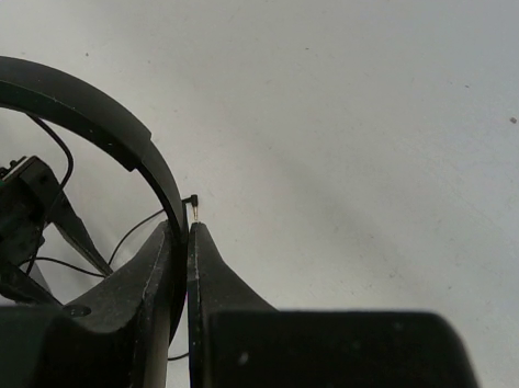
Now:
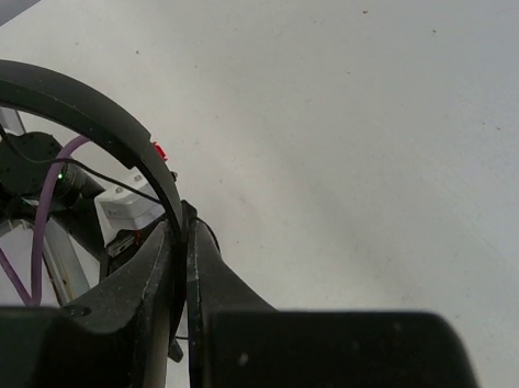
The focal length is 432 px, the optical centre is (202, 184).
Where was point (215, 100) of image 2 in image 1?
[172, 93]
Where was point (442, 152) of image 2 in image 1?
[413, 118]
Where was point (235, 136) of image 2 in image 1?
[197, 128]
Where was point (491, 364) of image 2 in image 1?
[490, 334]
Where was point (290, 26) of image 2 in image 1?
[242, 9]
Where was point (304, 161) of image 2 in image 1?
[271, 145]
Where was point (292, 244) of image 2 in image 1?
[268, 234]
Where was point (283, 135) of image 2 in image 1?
[247, 120]
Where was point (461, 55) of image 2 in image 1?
[420, 16]
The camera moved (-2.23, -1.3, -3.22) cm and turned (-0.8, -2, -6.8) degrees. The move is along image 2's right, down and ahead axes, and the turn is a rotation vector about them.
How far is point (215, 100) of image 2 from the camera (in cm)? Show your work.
Same point in image 1: (172, 93)
Lens distortion: small
Without the rotation = (172, 93) rotated by (0.8, 2, 6.8) degrees = (198, 85)
Shift in x = 198 - 215 = -17 px
Pixels from centre = 198 - 202 = -4 px
Depth = (focal length × move right - pixels from centre × move ahead) / shift = (432 × (-2.23) - (-4) × (-3.22)) / (-17) = (-963.36 - 12.88) / (-17) = -976.24 / (-17) = 57.4 cm
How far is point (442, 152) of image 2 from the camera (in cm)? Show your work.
Same point in image 1: (413, 118)
Lens distortion: small
Without the rotation = (413, 118) rotated by (0.8, 2, 6.8) degrees = (439, 137)
Shift in y = 137 - 152 = -15 px
Pixels from centre = 137 - 184 = -47 px
Depth = (focal length × move down - pixels from centre × move ahead) / shift = (432 × (-1.3) - (-47) × (-3.22)) / (-15) = (-561.6 - 151.34) / (-15) = -712.94 / (-15) = 47.5 cm
